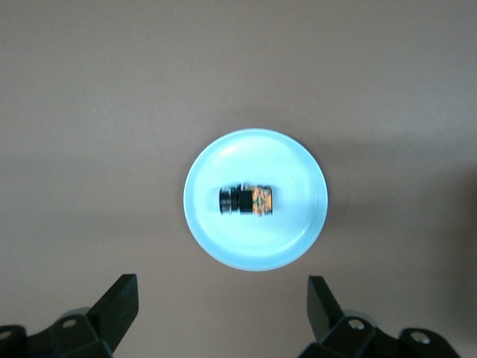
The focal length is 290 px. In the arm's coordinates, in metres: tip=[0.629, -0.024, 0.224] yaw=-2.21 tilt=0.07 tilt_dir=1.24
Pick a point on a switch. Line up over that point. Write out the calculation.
Switch: at (247, 201)
Spot straight below the gripper: (243, 214)
Offset right in the picture ≈ 0.007 m
Offset up in the picture ≈ 0.016 m
Picture right, in the arm's axes = (cos(yaw), sin(yaw)) = (cos(-2.21), sin(-2.21)) = (-0.597, -0.803)
Picture up, in the arm's axes = (-sin(yaw), cos(yaw)) = (0.803, -0.597)
Move = offset right * picture right + offset up * picture up = 0.007 * (-0.597, -0.803) + 0.016 * (0.803, -0.597) = (0.009, -0.015) m
Goal = tip + move = (0.629, -0.024) + (0.009, -0.015) = (0.638, -0.039) m
Distance to move = sqrt(0.009^2 + (-0.015)^2) = 0.017 m
Lined up before moving (within 0.02 m)? 0.017 < 0.02, so yes
